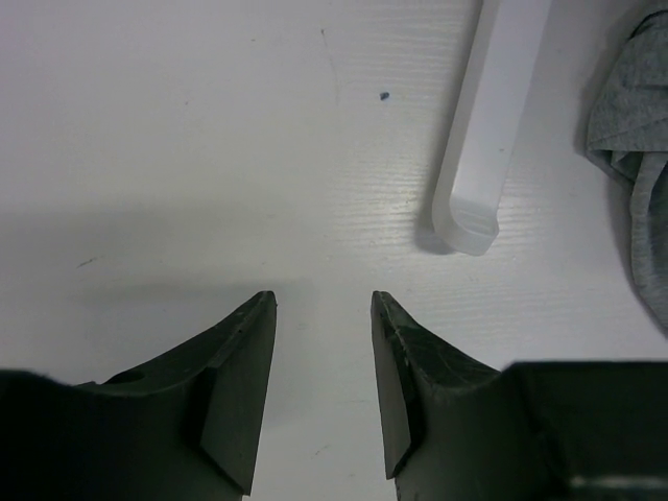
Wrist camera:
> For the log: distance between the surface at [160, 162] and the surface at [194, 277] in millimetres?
62
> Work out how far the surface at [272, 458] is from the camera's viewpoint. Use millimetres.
226
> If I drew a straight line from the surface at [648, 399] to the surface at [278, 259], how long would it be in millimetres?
195
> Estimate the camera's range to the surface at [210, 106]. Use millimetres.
210
